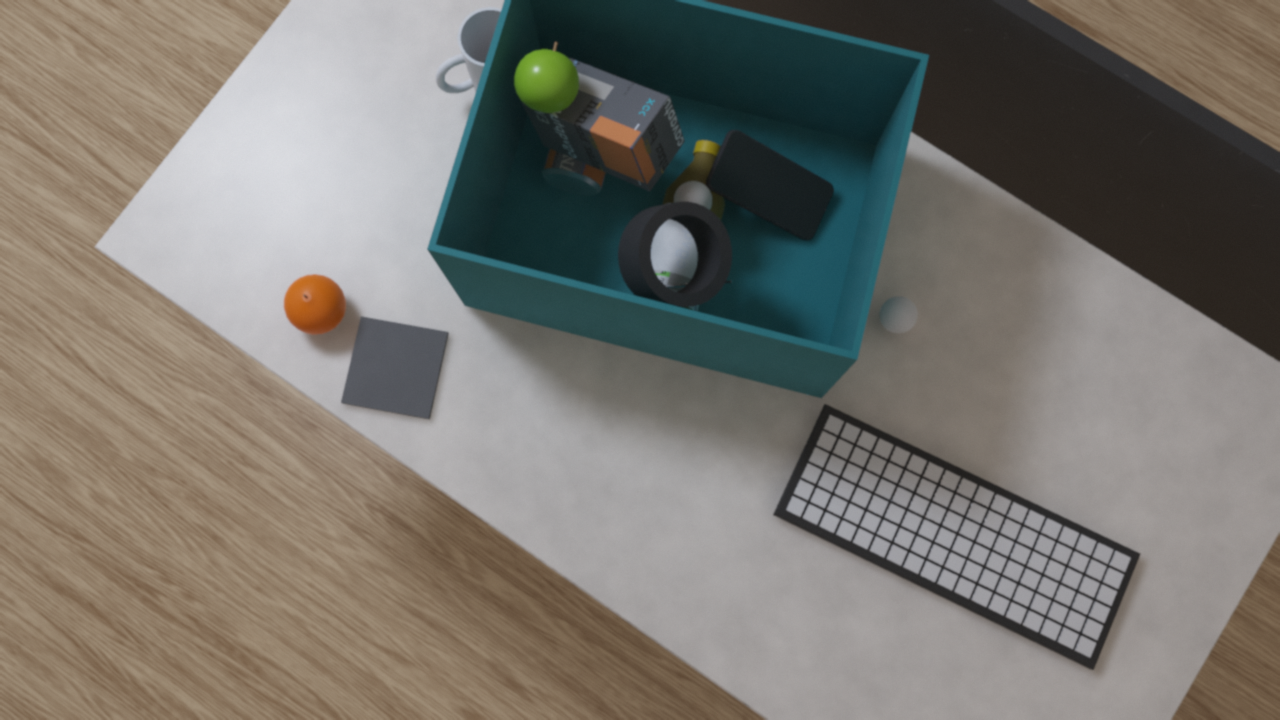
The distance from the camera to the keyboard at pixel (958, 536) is 1.20 m.
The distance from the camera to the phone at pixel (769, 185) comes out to 1.24 m.
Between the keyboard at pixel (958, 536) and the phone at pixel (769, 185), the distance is 0.42 m.
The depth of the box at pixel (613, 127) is 1.12 m.
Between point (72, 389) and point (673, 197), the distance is 1.32 m.
